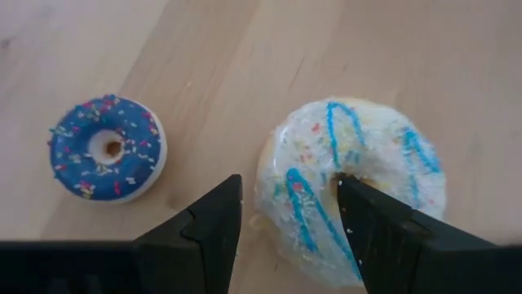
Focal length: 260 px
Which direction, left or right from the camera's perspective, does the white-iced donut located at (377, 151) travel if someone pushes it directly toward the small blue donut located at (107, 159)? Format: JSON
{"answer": "left"}
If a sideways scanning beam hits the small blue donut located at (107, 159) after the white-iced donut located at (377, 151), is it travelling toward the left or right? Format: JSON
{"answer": "left"}
